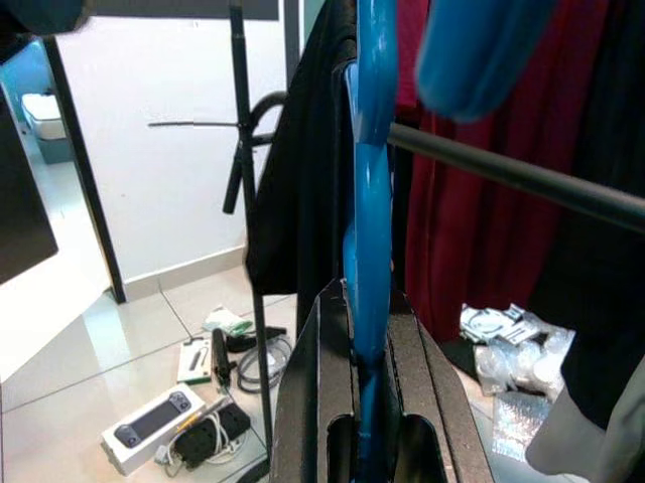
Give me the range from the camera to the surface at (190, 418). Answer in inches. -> 39.9 in
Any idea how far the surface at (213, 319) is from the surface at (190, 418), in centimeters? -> 40.4 cm
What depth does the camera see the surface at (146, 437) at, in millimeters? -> 978 mm
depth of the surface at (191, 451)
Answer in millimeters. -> 923 mm
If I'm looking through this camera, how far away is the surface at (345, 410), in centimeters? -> 6.4 cm
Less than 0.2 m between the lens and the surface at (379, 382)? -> Yes
